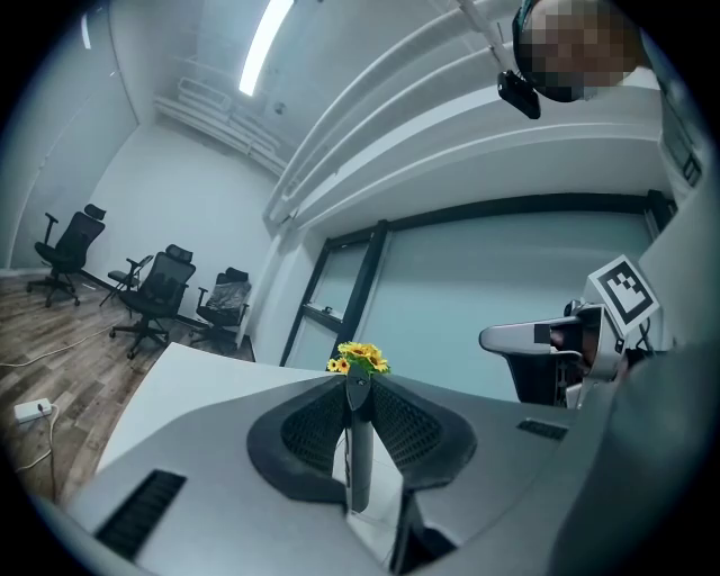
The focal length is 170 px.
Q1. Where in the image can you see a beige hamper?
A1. I don't see a beige hamper.

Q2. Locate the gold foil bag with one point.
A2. No gold foil bag in view, so I can't say.

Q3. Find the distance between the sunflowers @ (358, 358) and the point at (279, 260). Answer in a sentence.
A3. The distance separating the sunflowers @ (358, 358) and the point at (279, 260) is roughly 2.45 meters.

